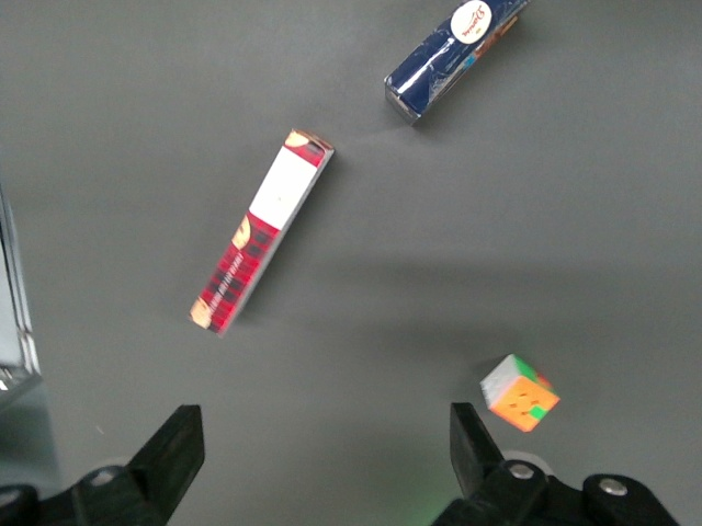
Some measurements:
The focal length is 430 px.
<question>Along the direction of approach, how far does the red cookie box seen at 261,231 lie ahead of the tips (inches)? A rough figure will do. Format: JSON</question>
<answer>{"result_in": 11}</answer>
<question>To point my fingers straight at the red cookie box seen at 261,231, up or down in my image? Format: JSON</question>
<answer>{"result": "up"}</answer>
<question>Would lining up on the red cookie box seen at 261,231 mean heading right? Format: JSON</question>
<answer>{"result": false}</answer>
